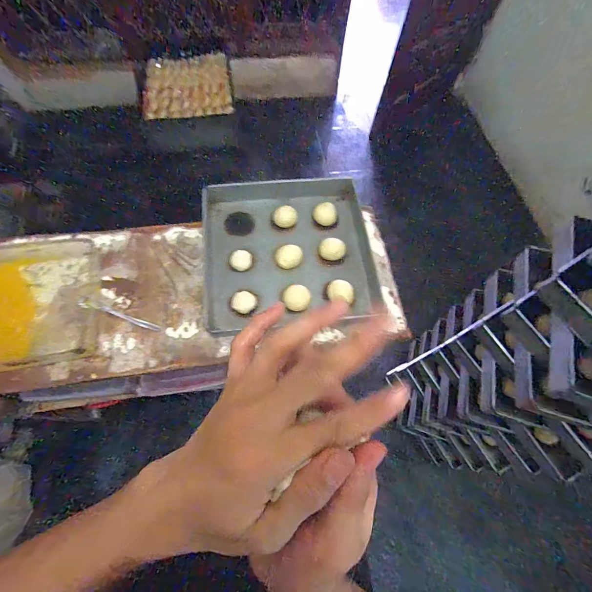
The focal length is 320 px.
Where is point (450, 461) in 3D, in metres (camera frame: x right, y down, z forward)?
(0.525, 0.563, 1.078)

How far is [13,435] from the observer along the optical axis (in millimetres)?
754

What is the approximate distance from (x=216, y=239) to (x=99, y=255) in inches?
11.47

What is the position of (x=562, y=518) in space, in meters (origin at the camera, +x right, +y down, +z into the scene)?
(0.598, 0.499, 0.711)

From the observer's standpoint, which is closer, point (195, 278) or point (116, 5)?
point (195, 278)

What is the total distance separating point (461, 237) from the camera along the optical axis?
1.097 meters

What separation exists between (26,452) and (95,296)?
1.414 ft

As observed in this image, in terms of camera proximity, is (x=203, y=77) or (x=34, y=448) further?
(x=203, y=77)

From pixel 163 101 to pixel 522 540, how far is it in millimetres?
2199

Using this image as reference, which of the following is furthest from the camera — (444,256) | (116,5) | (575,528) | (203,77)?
(203,77)

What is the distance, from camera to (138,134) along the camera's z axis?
55.46 inches

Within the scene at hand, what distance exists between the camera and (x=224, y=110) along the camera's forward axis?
1.634 metres

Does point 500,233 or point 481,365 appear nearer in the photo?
point 481,365

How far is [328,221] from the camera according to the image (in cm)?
85.8

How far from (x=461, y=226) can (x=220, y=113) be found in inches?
50.68

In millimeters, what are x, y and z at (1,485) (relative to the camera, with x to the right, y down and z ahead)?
(-711, 456, 765)

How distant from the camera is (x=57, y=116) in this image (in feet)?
3.827

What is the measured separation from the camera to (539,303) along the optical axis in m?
0.667

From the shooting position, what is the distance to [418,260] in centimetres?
125.7

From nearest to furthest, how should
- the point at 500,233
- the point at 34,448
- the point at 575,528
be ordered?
1. the point at 575,528
2. the point at 34,448
3. the point at 500,233

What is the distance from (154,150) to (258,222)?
3.085 feet

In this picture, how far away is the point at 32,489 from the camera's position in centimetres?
79.7

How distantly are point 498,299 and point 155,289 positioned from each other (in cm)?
92.5
